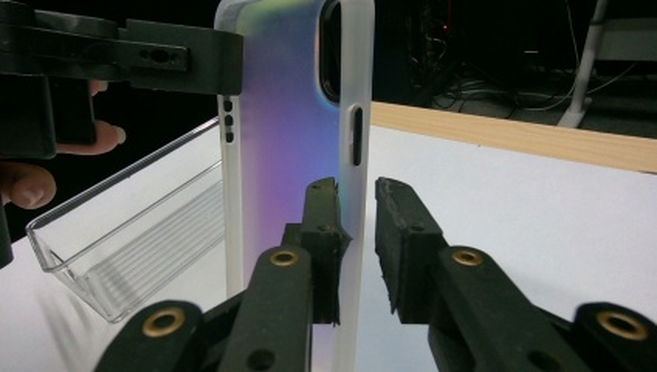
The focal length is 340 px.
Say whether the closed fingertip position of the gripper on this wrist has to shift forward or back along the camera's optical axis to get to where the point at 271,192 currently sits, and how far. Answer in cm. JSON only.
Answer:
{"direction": "forward", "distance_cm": 5.1}

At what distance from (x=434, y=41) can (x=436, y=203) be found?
1.726 m

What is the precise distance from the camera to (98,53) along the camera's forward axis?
12.1cm

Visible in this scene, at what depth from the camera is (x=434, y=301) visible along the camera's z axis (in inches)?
2.92

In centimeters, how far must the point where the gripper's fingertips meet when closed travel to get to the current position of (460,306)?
5.8

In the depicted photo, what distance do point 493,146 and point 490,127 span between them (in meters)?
0.042

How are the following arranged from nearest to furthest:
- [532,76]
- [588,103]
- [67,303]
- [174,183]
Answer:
1. [67,303]
2. [174,183]
3. [588,103]
4. [532,76]

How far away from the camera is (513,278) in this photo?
0.231 metres

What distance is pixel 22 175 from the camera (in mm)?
145

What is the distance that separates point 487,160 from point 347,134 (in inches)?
10.58

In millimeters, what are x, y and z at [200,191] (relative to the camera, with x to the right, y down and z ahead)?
(-154, 8, 407)

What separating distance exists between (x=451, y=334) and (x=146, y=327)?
0.057 metres

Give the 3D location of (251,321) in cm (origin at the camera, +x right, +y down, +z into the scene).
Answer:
(-1.2, 2.1, 5.3)

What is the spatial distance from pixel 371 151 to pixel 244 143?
253 mm

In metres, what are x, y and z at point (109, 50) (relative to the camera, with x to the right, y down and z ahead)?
(-0.080, -0.049, 0.122)

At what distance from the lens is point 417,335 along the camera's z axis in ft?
0.705

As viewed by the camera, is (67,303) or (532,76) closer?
(67,303)

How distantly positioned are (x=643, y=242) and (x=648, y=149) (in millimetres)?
159

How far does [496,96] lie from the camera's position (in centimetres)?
170.2

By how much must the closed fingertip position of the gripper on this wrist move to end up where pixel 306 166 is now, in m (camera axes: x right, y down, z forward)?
(-0.019, -0.015, 0.040)

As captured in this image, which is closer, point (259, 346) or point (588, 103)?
point (259, 346)

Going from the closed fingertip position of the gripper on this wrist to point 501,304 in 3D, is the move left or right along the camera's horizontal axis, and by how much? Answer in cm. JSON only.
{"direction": "right", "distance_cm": 2.0}

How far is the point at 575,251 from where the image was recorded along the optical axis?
236 mm

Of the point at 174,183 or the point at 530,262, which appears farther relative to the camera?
the point at 174,183

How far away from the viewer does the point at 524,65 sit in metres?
1.557

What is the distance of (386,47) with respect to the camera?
150.7 centimetres

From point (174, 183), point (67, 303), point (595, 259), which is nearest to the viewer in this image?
point (595, 259)
